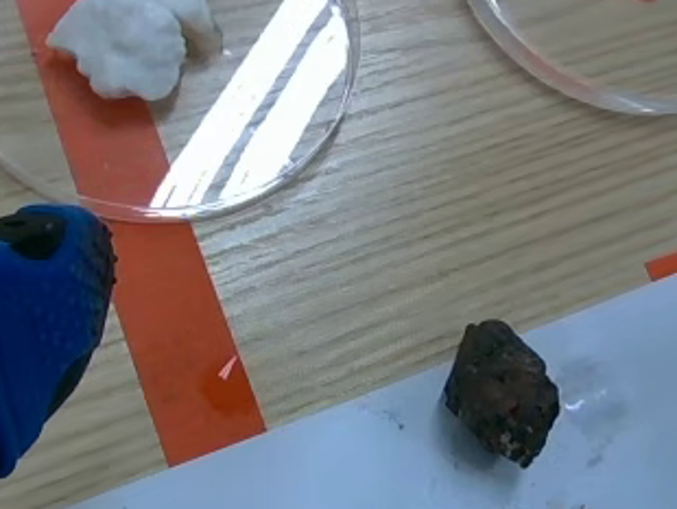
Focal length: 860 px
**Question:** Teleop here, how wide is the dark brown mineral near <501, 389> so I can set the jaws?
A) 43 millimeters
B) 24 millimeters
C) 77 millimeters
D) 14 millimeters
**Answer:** B

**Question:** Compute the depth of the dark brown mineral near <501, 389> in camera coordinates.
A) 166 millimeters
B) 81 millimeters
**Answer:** A

